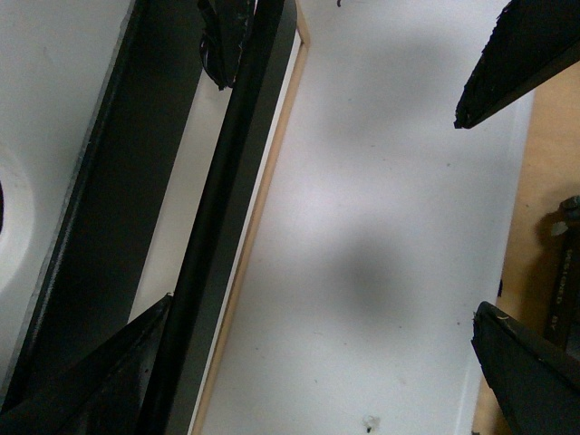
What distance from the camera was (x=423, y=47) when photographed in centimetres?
24.6

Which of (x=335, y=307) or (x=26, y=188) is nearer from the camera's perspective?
(x=26, y=188)

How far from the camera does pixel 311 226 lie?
249 millimetres

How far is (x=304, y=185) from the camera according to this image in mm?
255

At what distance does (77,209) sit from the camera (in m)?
0.100

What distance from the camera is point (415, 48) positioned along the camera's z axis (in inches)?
9.75

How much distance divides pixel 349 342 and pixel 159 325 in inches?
6.53

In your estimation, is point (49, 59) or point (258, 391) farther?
point (258, 391)

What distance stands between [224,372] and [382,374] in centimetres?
10.6

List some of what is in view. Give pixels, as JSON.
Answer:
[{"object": "dark plate", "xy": [108, 217]}]

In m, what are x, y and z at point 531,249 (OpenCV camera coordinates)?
(0.564, 0.062, 0.836)

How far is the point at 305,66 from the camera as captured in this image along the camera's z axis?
0.268 metres

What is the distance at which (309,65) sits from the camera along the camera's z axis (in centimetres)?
26.7

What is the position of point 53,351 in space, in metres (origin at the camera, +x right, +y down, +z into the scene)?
(-0.067, 0.037, 0.102)

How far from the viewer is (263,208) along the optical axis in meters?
0.260

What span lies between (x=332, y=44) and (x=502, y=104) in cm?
19.5

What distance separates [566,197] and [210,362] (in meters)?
0.926

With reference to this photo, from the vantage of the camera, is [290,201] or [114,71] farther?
[290,201]
